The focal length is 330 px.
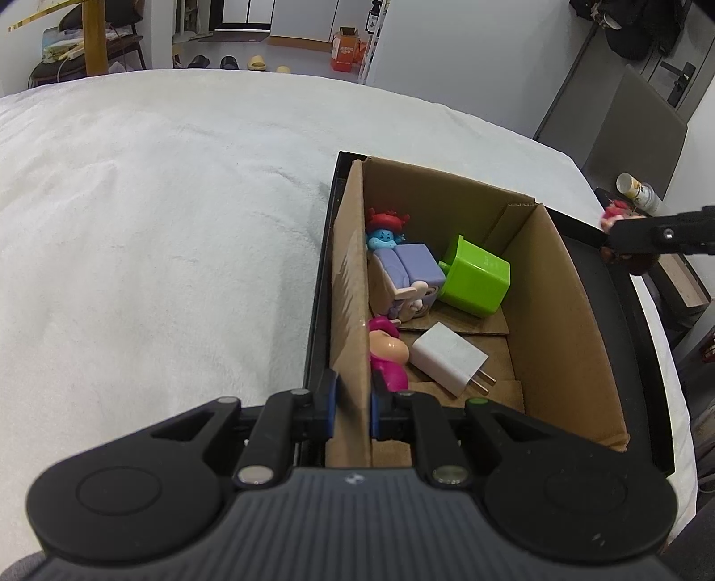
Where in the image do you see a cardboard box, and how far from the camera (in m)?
[553, 313], 0.216 m

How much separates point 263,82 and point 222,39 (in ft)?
8.678

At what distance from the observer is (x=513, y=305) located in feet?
0.879

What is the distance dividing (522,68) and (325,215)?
166.8cm

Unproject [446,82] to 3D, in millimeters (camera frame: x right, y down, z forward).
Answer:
(472, -1093, 1392)

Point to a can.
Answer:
[637,190]

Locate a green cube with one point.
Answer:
(476, 277)

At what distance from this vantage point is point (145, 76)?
494 millimetres

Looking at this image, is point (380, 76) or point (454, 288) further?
point (380, 76)

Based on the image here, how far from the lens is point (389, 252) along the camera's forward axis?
0.236 metres

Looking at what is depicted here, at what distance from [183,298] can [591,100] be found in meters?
1.748

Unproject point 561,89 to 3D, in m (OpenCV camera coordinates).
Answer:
(1.104, -1.103, 1.252)

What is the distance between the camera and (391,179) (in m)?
0.233

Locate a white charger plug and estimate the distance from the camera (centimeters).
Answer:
(448, 360), 22.1 centimeters

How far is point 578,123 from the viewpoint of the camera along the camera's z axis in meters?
1.156

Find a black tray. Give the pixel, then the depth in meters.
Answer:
[612,313], 0.351 meters

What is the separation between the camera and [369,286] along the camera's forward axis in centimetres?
24.6

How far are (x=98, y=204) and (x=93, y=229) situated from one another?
1.75 inches

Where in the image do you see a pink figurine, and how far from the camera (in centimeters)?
(387, 353), 20.4 centimeters

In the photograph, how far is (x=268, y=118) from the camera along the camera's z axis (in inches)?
17.26

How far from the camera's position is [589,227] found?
39.5 cm

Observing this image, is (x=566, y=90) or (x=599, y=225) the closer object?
(x=599, y=225)

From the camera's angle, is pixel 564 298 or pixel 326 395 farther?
pixel 564 298
